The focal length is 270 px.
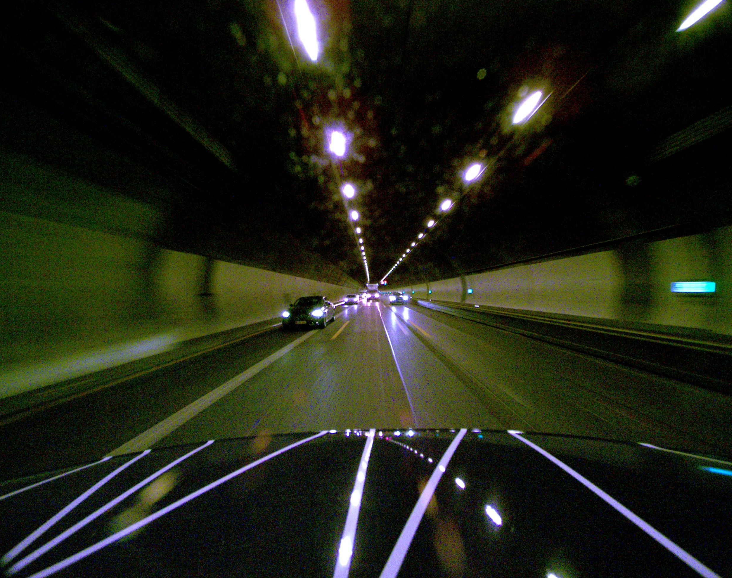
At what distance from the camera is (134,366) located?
21.4 feet

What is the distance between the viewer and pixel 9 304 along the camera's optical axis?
469cm

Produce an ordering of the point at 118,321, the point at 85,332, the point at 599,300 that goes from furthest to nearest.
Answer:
the point at 599,300
the point at 118,321
the point at 85,332

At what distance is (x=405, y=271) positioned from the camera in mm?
63803

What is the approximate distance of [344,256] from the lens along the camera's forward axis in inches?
1393

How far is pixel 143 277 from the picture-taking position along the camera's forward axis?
24.0ft

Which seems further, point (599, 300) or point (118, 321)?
point (599, 300)

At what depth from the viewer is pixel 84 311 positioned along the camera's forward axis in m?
5.84

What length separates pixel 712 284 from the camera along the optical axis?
783 centimetres

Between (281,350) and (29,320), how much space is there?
4.92 m

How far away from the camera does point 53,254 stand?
5.27m

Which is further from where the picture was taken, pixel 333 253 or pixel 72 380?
pixel 333 253

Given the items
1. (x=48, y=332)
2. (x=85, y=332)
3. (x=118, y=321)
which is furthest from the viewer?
(x=118, y=321)

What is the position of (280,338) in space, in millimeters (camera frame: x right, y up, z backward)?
(-3330, -1935, -10595)

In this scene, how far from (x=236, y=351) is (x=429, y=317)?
11127mm

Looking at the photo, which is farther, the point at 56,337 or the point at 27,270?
the point at 56,337

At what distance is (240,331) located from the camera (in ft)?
40.1

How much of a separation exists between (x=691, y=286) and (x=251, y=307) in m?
17.6

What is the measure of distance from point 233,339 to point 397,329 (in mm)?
6447

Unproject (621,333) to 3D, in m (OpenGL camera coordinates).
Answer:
(8.55, -1.48, -8.73)

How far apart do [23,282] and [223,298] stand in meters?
7.14

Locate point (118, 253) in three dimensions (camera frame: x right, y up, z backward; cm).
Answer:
(-579, 84, -652)

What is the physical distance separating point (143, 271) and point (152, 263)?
355 mm
